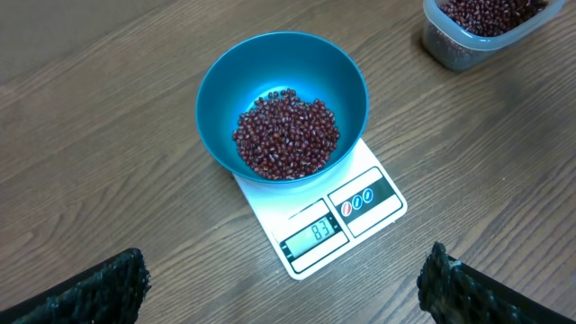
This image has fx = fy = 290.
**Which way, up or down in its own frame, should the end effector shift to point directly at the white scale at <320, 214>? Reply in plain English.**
To aim directly at the white scale at <320, 214>, the end effector must shift, in its own frame, down.

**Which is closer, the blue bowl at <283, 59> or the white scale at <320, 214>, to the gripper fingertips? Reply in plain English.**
Considering the blue bowl at <283, 59> and the white scale at <320, 214>, the one nearest the gripper tips turns out to be the white scale.

